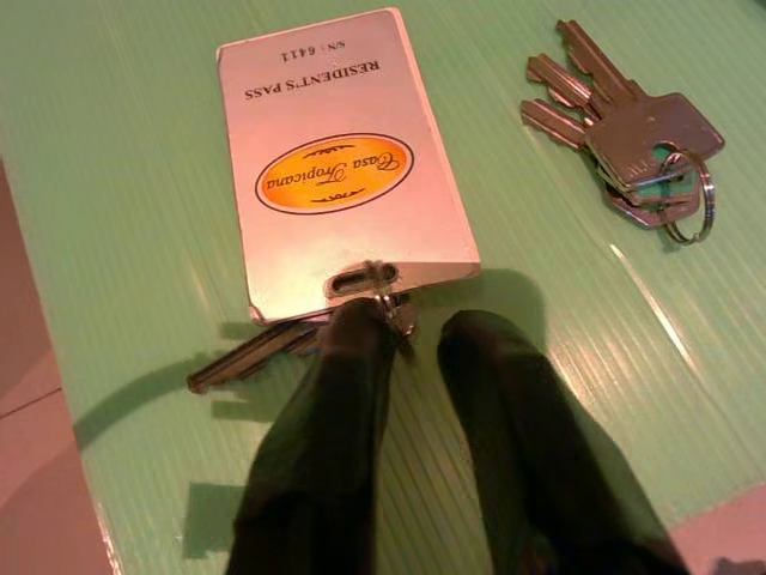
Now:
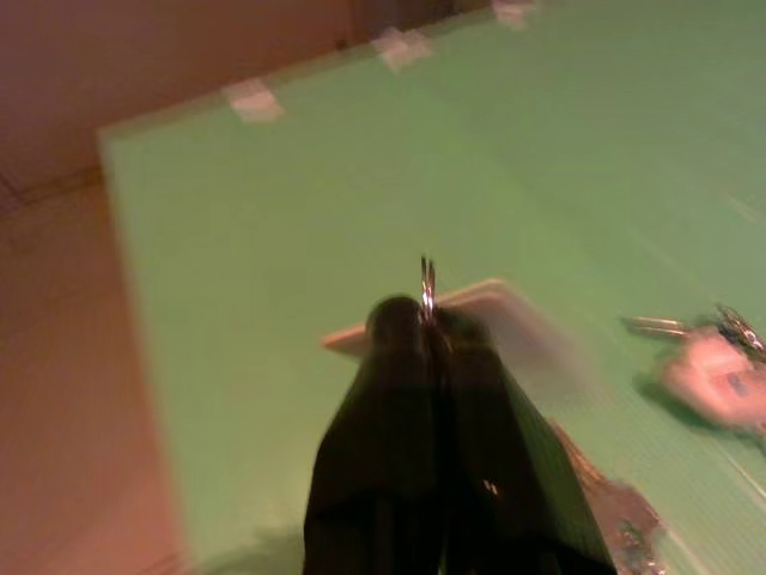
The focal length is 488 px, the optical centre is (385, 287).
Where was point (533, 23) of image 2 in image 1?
out of view
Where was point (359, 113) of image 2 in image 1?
out of view
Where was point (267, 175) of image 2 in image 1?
out of view
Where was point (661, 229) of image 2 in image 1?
out of view
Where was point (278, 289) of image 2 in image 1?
out of view
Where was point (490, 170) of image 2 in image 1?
out of view
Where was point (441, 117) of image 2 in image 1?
out of view
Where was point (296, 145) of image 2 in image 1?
out of view
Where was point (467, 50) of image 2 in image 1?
out of view
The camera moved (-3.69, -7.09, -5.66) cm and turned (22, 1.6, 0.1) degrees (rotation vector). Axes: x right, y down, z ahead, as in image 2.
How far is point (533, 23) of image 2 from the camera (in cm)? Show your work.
In image 1: out of view, so can't triangulate
Estimated depth ≈ 41.9 cm
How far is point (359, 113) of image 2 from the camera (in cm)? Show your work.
In image 1: out of view, so can't triangulate
Estimated depth ≈ 36.1 cm
